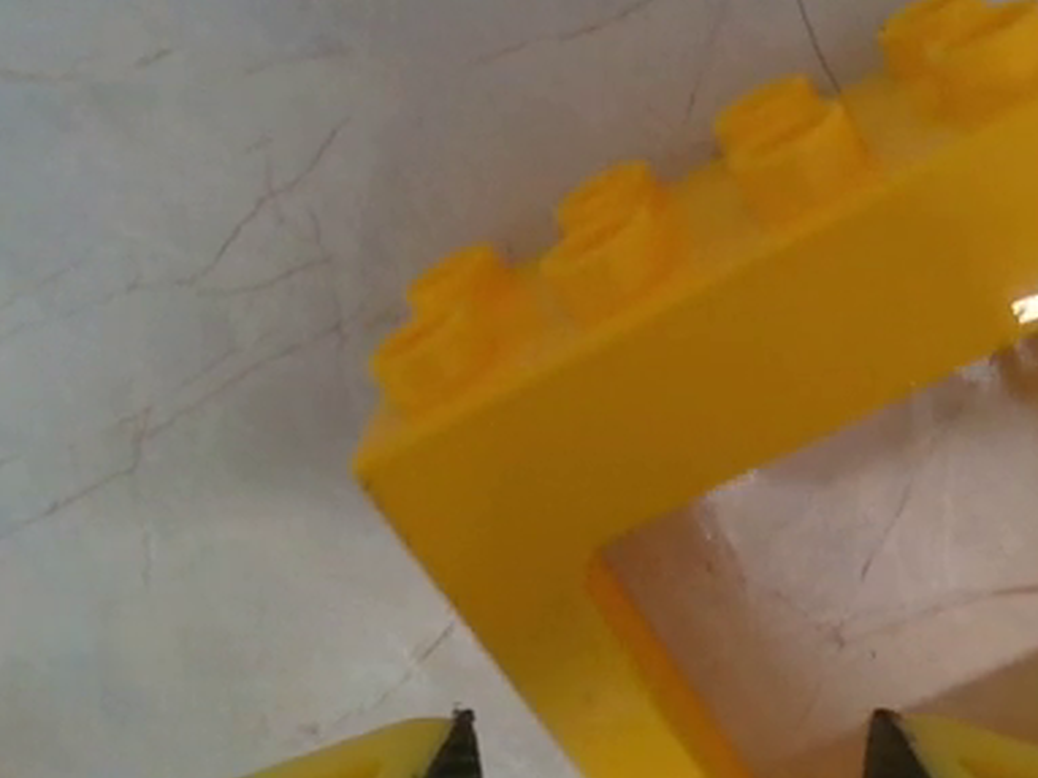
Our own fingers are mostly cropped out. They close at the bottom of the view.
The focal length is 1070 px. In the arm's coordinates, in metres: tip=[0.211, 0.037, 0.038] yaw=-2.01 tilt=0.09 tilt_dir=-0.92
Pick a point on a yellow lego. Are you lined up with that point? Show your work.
Yellow lego: at (1001, 188)
Going straight down, the gripper lands at: (671, 771)
Error right in the picture ≈ 0.021 m
Error up in the picture ≈ 0.052 m
Picture right, in the arm's axes = (cos(yaw), sin(yaw)) = (cos(-2.01), sin(-2.01)) = (-0.425, -0.905)
Picture up, in the arm's axes = (-sin(yaw), cos(yaw)) = (0.905, -0.425)
Move = error right × picture right + error up × picture up = 0.021 × (-0.425, -0.905) + 0.052 × (0.905, -0.425) = (0.038, -0.041) m
Goal = tip + move = (0.211, 0.037) + (0.038, -0.041) = (0.249, -0.004) m
Length of the move = √(0.038² + (-0.041)²) = 0.056 m
Lined up (within 0.02 m)? 0.056 ≥ 0.02, so no
